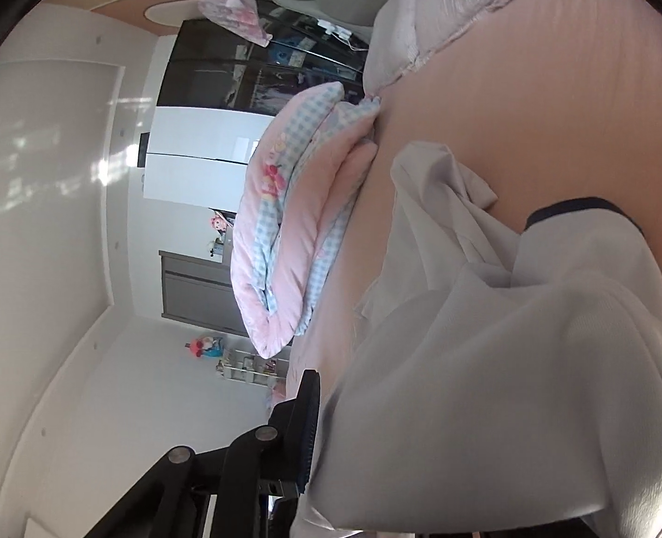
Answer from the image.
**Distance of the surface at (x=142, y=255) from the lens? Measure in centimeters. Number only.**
269.1

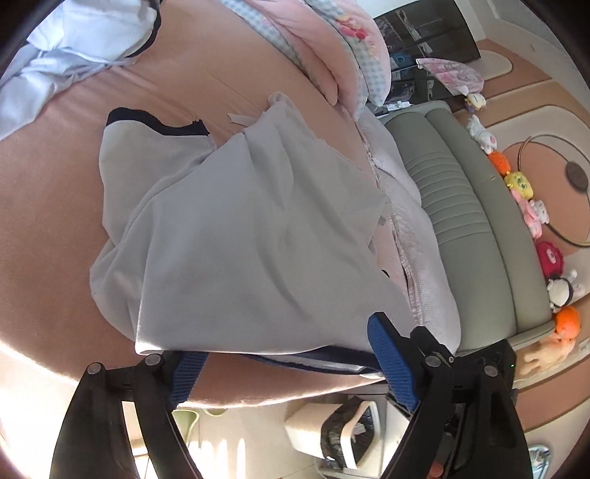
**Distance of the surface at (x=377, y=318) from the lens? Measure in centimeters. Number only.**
10.2

